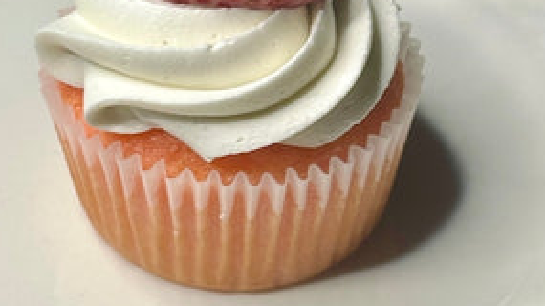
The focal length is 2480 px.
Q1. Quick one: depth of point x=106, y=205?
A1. around 45.7 centimetres

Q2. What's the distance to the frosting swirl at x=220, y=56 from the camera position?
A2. around 43.7 centimetres

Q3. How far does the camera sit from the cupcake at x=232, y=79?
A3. around 44.0 centimetres

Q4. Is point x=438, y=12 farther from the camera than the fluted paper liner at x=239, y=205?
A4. yes

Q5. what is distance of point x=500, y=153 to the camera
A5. around 48.2 centimetres

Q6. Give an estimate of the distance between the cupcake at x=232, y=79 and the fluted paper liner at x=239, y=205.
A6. around 2.4 centimetres

